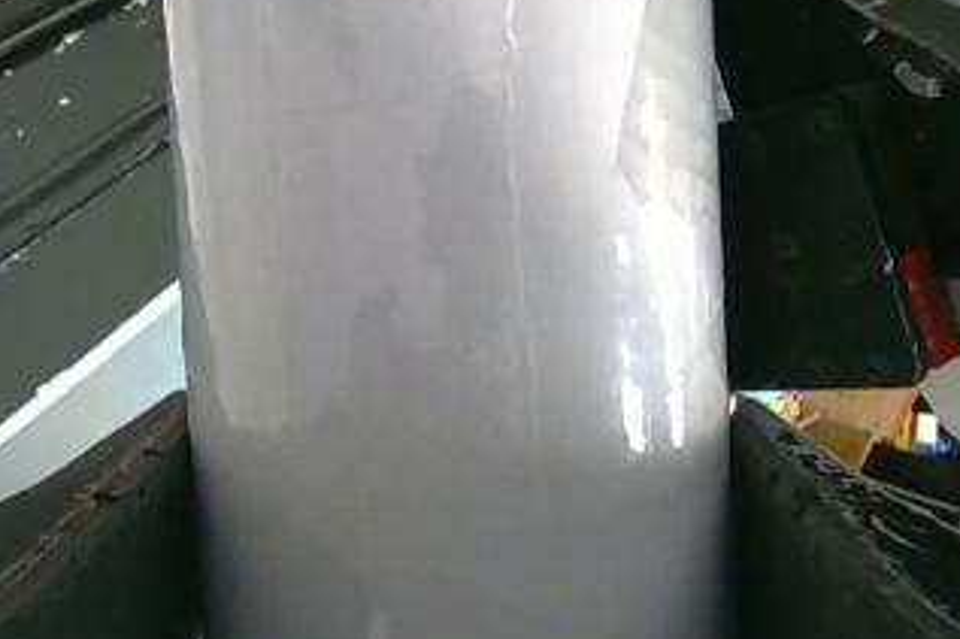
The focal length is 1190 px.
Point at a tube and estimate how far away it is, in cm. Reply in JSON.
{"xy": [437, 10], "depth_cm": 10.6}
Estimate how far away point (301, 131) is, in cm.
10.9
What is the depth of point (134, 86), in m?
0.46
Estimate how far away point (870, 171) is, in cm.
18.5
